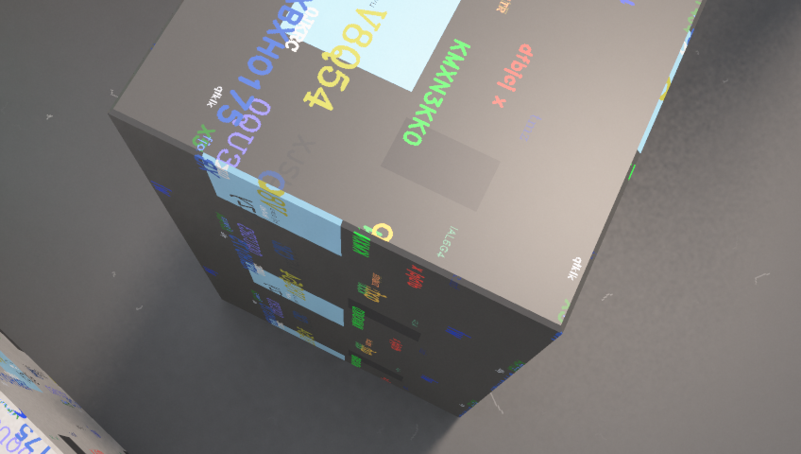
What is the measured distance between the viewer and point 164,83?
0.450 ft

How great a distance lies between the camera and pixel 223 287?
23.6 centimetres

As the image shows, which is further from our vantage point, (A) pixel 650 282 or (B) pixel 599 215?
(A) pixel 650 282

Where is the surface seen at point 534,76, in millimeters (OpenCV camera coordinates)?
(21, -24, 141)

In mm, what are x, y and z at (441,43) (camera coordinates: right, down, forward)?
(7, -29, 142)

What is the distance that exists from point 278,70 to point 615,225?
0.16m

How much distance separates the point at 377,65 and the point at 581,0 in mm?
36

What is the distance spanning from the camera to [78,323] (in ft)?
0.83

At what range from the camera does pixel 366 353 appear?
226 mm

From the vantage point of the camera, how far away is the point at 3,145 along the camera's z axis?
0.883 ft

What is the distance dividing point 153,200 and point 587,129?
0.16m

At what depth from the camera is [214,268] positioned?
8.50 inches

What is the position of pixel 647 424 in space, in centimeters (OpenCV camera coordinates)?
(7.1, 5.6, 25.4)

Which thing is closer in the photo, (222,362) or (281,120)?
(281,120)

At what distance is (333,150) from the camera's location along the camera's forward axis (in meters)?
0.14

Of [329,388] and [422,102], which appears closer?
[422,102]

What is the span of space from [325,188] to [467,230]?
0.02 meters

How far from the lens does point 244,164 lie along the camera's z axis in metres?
0.13

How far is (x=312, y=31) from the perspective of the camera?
14.1cm

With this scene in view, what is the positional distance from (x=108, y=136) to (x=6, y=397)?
0.11 m
